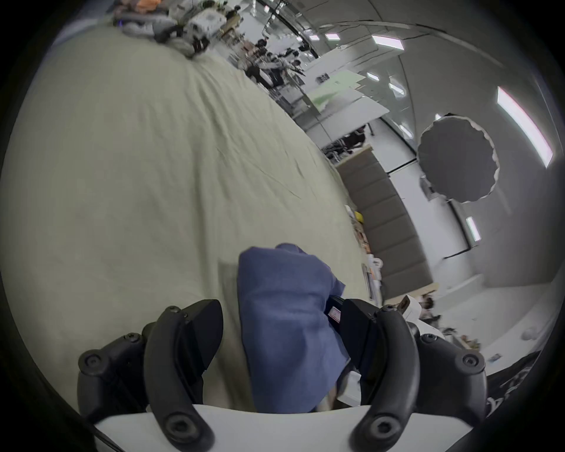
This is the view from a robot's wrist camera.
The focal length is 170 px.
Q: What's the range from the camera to the point at [413, 233], in m?
A: 0.848 m
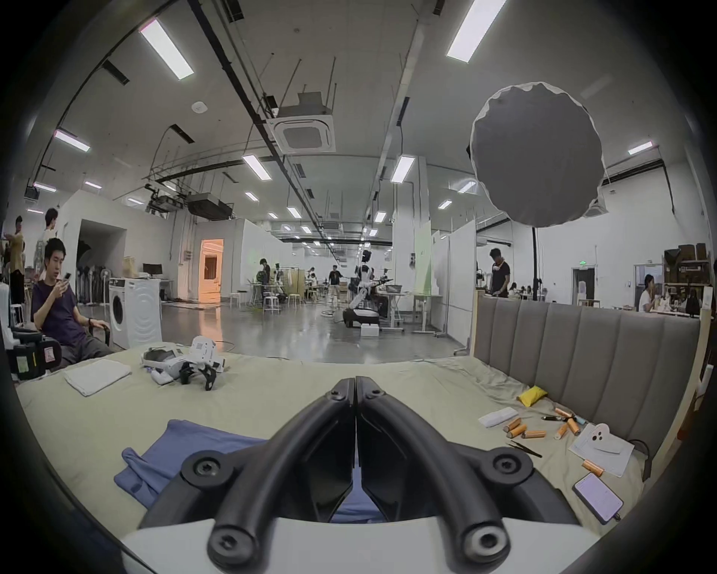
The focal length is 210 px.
Q: What's the range from the camera to the point at [219, 340], in m?
A: 2.619 m
